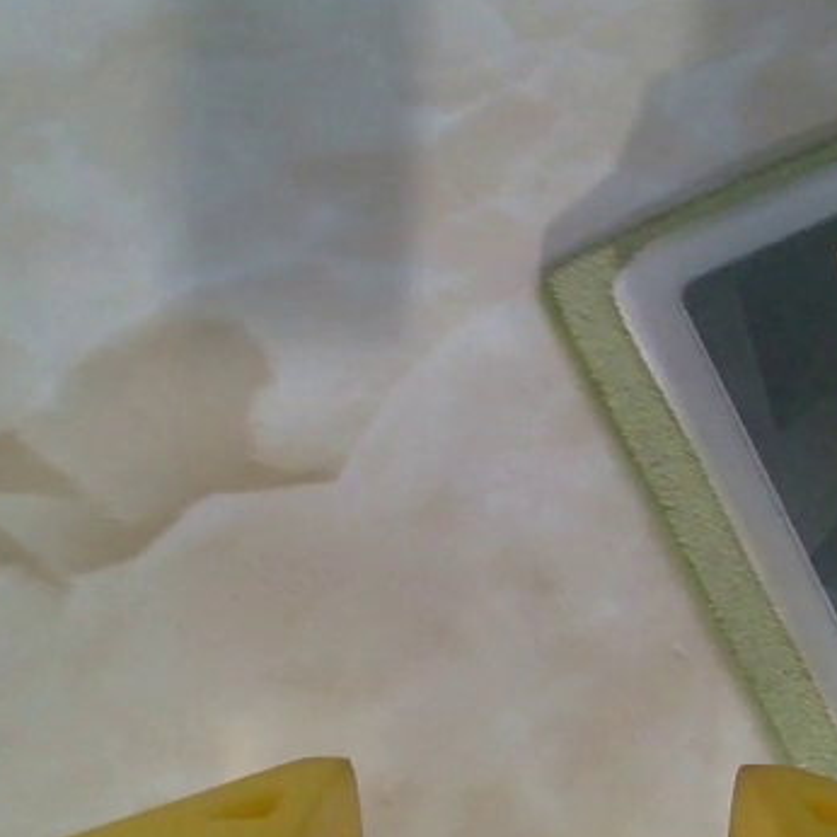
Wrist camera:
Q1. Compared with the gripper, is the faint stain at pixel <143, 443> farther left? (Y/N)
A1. Y

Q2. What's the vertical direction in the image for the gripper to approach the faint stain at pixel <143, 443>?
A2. up

